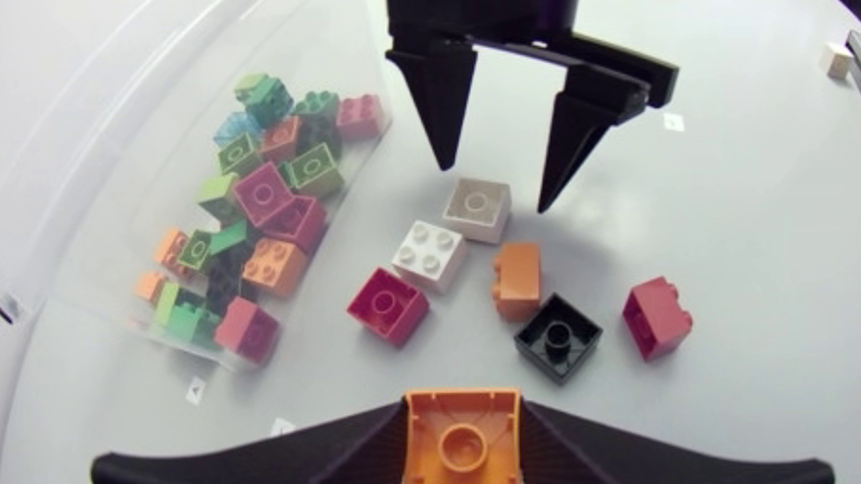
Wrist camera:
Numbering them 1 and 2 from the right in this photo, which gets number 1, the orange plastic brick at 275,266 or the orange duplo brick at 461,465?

the orange duplo brick

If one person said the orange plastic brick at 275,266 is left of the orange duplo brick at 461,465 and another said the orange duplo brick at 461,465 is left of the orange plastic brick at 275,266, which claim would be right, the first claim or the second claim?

the first claim

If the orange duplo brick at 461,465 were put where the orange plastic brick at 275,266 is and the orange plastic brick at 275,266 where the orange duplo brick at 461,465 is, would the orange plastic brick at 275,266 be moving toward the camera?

yes

